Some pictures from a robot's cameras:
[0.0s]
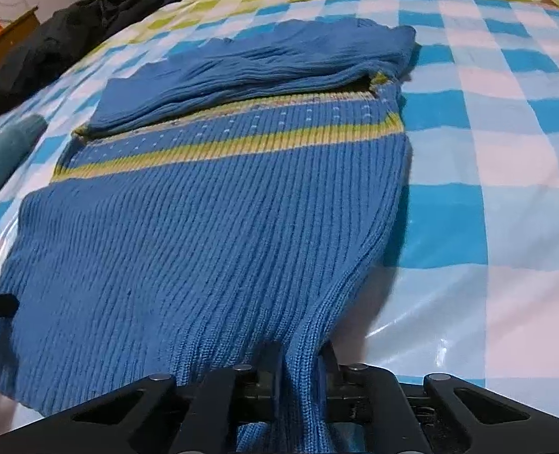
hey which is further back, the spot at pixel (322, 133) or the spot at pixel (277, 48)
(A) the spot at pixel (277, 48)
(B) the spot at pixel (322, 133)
A

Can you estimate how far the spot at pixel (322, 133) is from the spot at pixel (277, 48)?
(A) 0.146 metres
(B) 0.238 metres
A

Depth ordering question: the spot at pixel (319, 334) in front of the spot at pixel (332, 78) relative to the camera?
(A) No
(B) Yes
B

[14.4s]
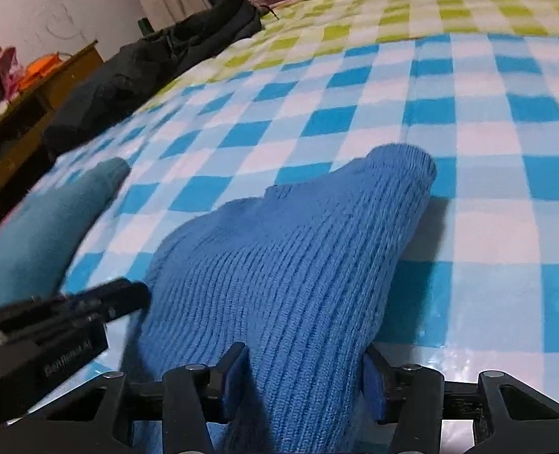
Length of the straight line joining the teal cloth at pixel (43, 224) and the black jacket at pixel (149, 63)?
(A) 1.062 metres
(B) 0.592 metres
B

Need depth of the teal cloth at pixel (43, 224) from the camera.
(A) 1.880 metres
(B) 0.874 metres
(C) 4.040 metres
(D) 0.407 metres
D

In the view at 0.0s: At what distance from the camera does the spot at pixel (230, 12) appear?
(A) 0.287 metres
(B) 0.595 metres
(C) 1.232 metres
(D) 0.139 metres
B

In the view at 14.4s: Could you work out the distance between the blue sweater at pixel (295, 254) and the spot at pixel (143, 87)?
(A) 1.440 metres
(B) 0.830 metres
B

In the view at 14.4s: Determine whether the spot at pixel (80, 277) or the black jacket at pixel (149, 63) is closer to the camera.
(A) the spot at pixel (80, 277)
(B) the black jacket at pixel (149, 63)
A

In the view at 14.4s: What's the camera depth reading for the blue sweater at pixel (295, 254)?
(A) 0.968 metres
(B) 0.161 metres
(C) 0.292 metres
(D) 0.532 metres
B

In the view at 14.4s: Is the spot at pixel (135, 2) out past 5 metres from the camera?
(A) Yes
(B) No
B

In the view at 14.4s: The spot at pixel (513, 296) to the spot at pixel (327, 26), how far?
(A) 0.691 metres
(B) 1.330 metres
A

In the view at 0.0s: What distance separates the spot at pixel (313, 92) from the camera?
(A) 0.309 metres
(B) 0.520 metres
A

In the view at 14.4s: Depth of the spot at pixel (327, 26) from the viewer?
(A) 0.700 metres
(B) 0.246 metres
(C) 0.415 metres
A

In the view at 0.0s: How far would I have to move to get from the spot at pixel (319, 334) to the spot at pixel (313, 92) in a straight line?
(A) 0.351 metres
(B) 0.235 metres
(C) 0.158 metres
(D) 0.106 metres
B

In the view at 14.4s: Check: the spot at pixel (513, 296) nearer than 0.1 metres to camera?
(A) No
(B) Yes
A

